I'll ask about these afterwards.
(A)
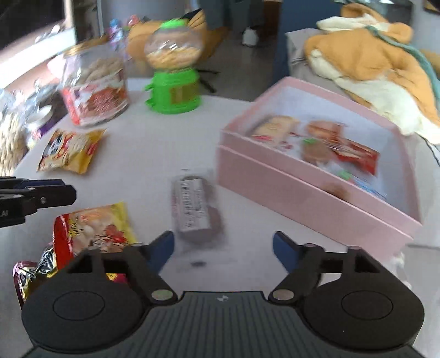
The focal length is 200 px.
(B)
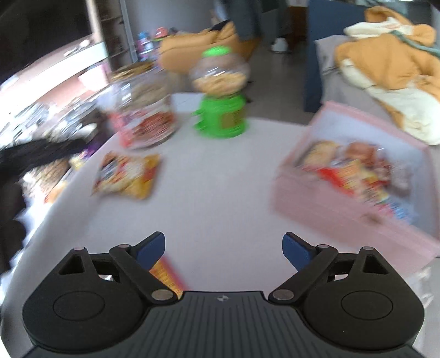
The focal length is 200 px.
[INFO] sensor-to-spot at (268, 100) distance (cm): 157
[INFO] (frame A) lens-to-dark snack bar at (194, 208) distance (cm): 19
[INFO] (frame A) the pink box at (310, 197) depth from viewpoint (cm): 16
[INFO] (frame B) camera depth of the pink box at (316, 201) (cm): 17
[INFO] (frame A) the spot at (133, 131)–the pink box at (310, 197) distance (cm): 25
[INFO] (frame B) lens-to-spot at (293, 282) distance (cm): 6
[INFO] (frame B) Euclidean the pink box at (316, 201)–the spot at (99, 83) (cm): 229
